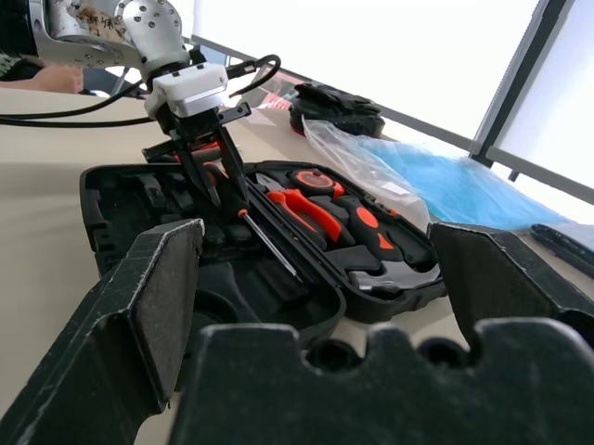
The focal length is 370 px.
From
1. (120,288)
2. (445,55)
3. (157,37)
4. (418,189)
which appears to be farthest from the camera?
(445,55)

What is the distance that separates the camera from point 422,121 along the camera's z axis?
944mm

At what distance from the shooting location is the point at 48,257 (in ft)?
0.852

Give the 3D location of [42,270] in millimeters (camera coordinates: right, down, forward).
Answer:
(-169, 34, 248)

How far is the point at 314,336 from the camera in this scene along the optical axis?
21.6 cm

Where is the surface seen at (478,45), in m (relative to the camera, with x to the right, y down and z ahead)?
(0.429, -0.402, 0.840)

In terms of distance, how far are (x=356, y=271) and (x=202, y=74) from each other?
19.5 cm

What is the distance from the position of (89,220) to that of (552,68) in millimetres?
901

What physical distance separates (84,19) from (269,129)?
41.9 centimetres

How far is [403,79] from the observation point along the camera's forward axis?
0.969m

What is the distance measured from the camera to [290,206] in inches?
15.09

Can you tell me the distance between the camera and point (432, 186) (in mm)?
551

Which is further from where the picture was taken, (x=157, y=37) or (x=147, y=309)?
(x=157, y=37)

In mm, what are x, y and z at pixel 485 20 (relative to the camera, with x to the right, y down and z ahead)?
(437, -450, 823)

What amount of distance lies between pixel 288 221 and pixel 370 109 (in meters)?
0.522

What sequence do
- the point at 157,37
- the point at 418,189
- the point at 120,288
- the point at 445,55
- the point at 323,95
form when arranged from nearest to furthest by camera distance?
the point at 120,288 < the point at 157,37 < the point at 418,189 < the point at 323,95 < the point at 445,55

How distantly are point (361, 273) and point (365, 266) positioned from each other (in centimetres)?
1.2

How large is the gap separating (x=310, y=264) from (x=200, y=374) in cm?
23.9

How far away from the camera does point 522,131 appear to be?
0.803 metres

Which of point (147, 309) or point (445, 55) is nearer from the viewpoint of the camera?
point (147, 309)

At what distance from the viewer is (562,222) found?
1.832 ft

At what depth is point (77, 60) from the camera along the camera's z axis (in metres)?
0.317
